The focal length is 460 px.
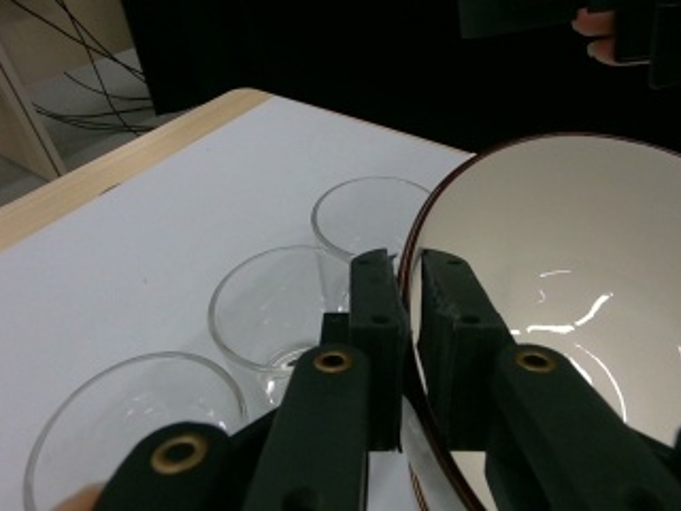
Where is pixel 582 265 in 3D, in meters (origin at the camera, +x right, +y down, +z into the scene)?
(0.072, 0.003, 0.133)

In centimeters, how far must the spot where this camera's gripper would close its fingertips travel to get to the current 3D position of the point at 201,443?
6.6

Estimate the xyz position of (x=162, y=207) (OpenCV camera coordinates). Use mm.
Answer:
(-152, -41, 405)

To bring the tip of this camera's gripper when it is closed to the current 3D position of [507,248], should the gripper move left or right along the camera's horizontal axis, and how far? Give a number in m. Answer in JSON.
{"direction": "right", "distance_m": 0.030}

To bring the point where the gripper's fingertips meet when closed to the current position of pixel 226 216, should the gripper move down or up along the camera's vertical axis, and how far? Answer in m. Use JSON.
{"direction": "up", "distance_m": 0.041}

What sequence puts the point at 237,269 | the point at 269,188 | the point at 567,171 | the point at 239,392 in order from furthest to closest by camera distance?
1. the point at 269,188
2. the point at 237,269
3. the point at 239,392
4. the point at 567,171

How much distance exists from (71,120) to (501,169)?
2253 mm

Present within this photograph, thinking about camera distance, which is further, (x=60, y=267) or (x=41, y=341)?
(x=60, y=267)

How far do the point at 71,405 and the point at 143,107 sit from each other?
210.4 centimetres

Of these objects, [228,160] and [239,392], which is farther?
[228,160]

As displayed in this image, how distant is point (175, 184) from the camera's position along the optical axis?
43.0 cm

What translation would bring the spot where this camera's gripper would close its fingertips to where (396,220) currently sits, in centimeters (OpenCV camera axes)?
(1.9, -2.9, 17.4)

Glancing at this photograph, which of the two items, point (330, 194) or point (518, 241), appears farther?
point (330, 194)

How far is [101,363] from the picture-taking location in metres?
0.291

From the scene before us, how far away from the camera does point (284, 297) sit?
24.8 centimetres

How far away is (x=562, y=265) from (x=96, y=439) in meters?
0.183

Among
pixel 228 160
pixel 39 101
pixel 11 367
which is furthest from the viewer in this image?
pixel 39 101

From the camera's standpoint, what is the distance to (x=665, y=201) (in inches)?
4.49

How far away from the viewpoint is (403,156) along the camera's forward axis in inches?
17.88

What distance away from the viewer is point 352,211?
0.923ft

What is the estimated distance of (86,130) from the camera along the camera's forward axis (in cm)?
191.9

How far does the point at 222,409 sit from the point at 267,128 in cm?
36.7

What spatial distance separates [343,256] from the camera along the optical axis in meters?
0.231

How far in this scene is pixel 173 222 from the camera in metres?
0.389

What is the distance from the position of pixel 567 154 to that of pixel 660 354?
64 millimetres

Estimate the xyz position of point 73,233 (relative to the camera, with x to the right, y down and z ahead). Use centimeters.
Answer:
(-21.5, -1.8, 38.4)

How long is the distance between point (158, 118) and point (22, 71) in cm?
54.4
